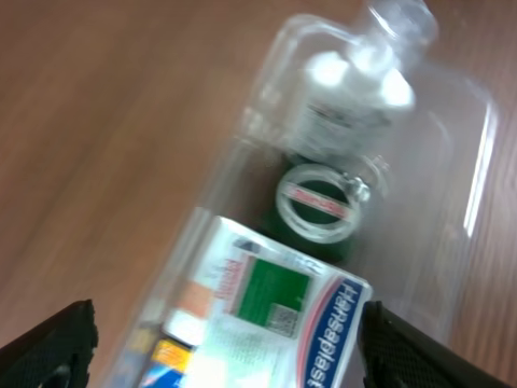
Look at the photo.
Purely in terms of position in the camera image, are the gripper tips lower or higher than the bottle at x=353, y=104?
The gripper tips are lower in the camera image.
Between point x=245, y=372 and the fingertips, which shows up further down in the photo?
In the photo, point x=245, y=372 appears further down.
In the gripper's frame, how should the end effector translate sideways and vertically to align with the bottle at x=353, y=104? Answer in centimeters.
The gripper should go 7.3 cm to the right and 3.0 cm up.
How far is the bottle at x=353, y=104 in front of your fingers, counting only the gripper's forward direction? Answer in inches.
It's 5.3 in.
